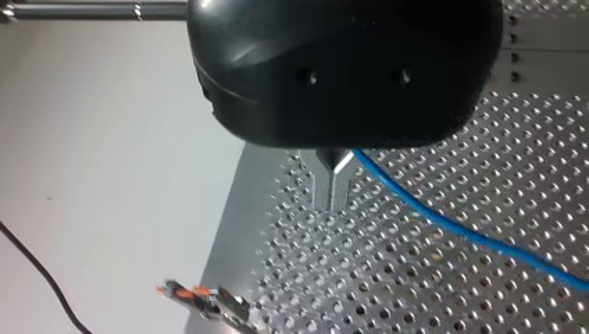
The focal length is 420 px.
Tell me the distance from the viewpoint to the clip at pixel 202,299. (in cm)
24.2
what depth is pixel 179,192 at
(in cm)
47.5
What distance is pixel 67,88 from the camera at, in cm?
60.2
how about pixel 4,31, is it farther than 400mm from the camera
yes
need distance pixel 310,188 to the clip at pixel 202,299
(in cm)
20.9
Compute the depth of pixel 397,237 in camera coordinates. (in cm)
39.1
